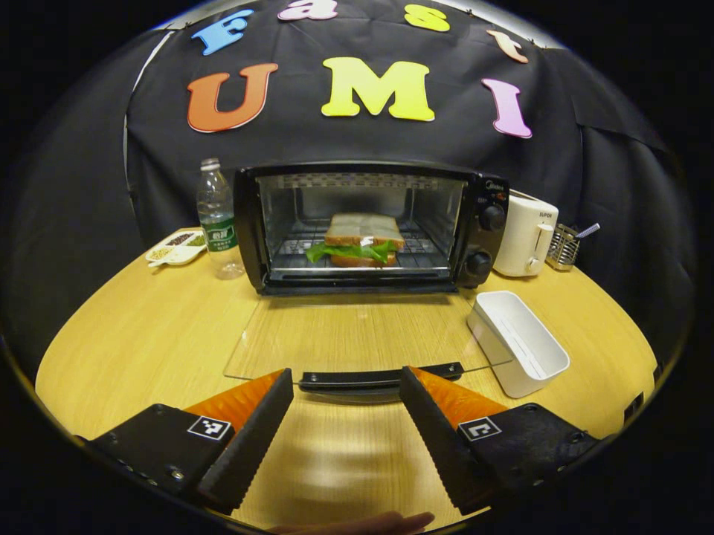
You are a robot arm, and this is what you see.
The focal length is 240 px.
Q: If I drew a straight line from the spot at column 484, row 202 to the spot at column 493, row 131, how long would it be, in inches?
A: 24.5 inches
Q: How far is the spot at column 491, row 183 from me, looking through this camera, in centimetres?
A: 23.6 centimetres
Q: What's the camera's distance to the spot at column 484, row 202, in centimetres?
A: 24.7 centimetres
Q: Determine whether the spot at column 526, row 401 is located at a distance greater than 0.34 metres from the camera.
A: No
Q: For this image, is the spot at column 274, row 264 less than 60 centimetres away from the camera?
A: Yes
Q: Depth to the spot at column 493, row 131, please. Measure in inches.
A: 22.5 inches
